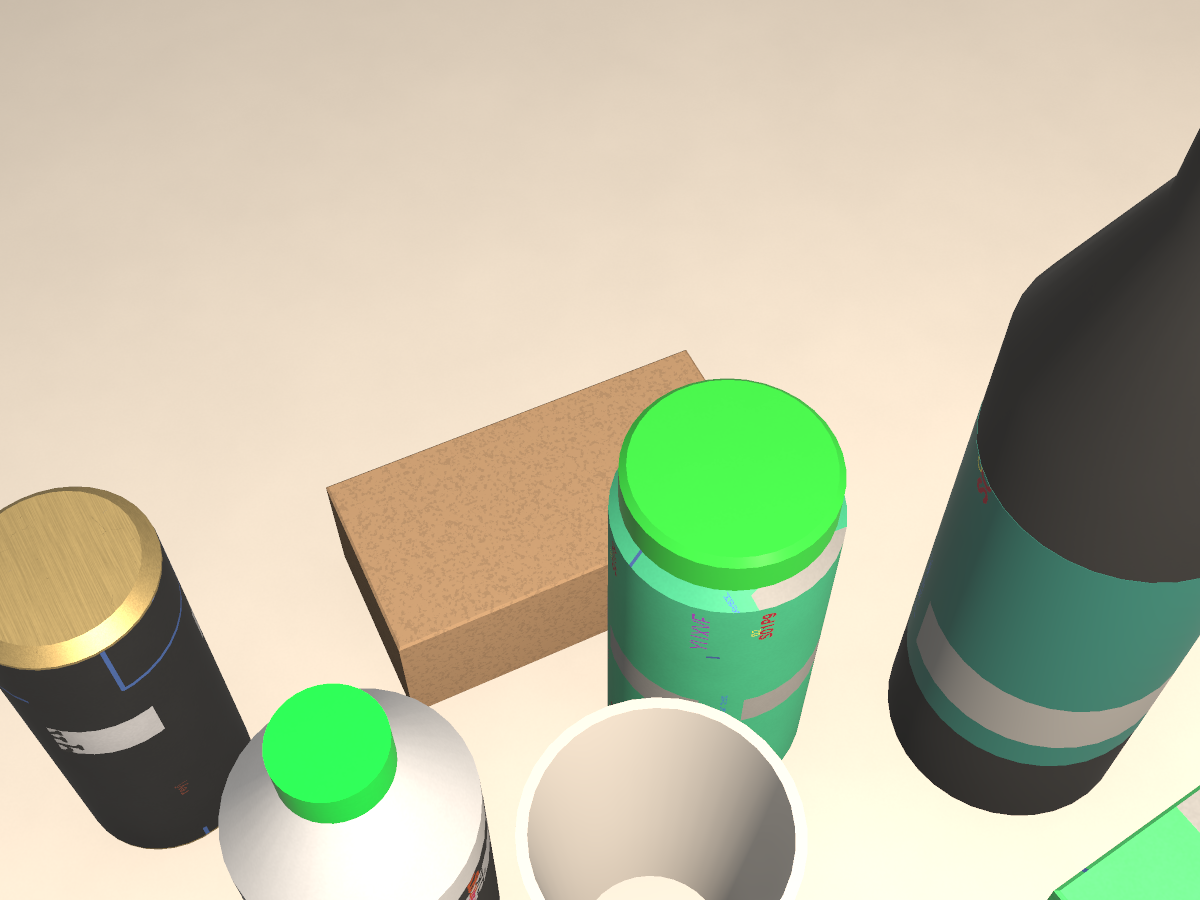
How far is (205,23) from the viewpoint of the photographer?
0.705m

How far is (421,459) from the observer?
20.29 inches

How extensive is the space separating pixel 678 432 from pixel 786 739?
13.3 centimetres

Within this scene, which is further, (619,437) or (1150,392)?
(619,437)

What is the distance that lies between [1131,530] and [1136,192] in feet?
1.091

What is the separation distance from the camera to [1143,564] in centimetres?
36.4

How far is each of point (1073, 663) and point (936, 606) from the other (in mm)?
47

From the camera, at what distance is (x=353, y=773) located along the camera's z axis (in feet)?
1.179

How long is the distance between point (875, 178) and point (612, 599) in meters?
0.288

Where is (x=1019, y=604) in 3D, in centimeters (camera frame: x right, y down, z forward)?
(10.7, 4.0, 39.9)

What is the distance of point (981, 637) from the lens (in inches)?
16.67

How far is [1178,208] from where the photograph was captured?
31.5 centimetres

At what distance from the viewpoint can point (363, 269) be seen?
0.623 metres

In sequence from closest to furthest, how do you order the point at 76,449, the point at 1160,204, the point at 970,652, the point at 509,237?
the point at 1160,204
the point at 970,652
the point at 76,449
the point at 509,237

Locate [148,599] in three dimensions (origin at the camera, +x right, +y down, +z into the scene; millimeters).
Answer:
(-113, 37, 391)

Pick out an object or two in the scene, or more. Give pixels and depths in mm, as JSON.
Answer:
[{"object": "box", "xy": [495, 535], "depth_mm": 499}, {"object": "jar", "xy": [724, 552], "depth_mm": 380}]

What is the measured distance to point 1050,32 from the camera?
701 millimetres

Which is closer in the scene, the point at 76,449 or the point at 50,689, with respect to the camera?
the point at 50,689
